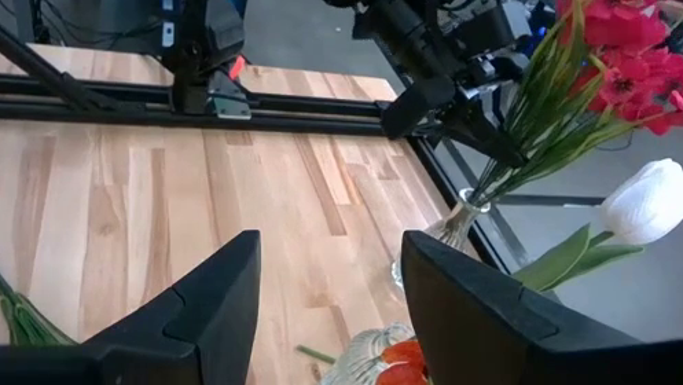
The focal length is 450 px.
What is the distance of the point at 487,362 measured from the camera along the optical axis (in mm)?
71

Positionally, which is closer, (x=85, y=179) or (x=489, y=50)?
(x=489, y=50)

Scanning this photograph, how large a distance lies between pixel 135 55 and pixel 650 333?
2.159m

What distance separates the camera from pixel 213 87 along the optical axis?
2.052ft

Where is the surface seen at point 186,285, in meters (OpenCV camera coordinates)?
(-0.026, 0.016, 0.075)

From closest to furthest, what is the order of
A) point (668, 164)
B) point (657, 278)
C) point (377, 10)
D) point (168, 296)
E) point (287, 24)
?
point (168, 296) → point (668, 164) → point (377, 10) → point (657, 278) → point (287, 24)

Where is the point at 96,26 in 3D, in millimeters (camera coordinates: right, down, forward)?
(-1177, -797, 2035)

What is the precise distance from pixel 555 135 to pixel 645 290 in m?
2.136

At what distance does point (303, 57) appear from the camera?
261.4cm

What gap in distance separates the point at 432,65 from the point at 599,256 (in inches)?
8.77

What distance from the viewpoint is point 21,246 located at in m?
0.418

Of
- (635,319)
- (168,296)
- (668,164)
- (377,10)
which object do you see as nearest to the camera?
(168,296)

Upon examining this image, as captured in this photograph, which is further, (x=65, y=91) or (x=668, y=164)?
(x=65, y=91)

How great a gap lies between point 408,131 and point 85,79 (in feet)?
1.635

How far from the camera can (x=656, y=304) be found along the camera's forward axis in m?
2.080

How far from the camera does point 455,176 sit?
0.721m

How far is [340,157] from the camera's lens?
68.7 centimetres

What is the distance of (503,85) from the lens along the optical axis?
42.5cm

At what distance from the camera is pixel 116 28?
6.772 ft

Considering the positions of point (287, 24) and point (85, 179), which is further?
point (287, 24)

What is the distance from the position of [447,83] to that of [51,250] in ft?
1.336

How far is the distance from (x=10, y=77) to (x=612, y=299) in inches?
87.92

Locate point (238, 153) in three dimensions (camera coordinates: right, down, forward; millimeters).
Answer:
(-145, -55, 620)
